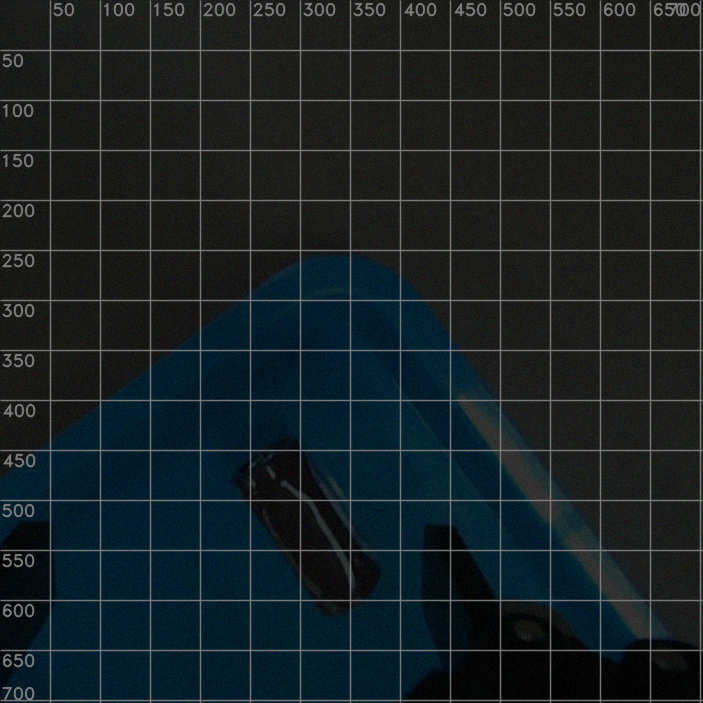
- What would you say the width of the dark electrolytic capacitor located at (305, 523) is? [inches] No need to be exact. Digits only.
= 1
